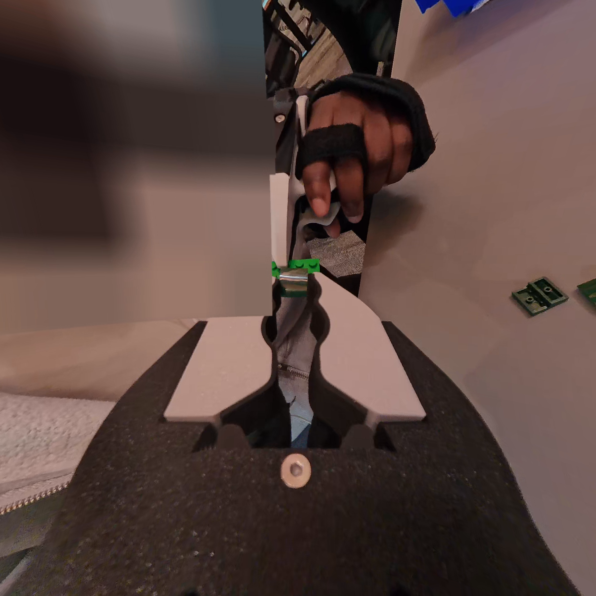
Question: 9 centimetres — is the point at (509, 445) closer than that to the camera?
Answer: no

Question: Measure the point at (509, 445) to the point at (502, 158), straight line. A rough figure will do. Don't use digits.
Answer: nineteen centimetres

Question: How far into the scene is the point at (502, 158), counting from the camera? A rough figure will do. Don't use digits.
Answer: eighteen centimetres

Question: How distant is the point at (454, 251) from the point at (363, 219)? A rough figure will do. Don't use digits.
Answer: twelve centimetres

Question: Tell me the distance between the point at (100, 520) and the point at (406, 249). A rough figure will do. Don't use digits.
Answer: twenty-three centimetres

Question: Give me the range from the camera to the point at (406, 249). A rough figure will do. Don't use digits.
Answer: twenty-one centimetres

Question: Estimate how far from the lens the point at (100, 520) is. A rough figure will do. Don't use digits.
Answer: four centimetres

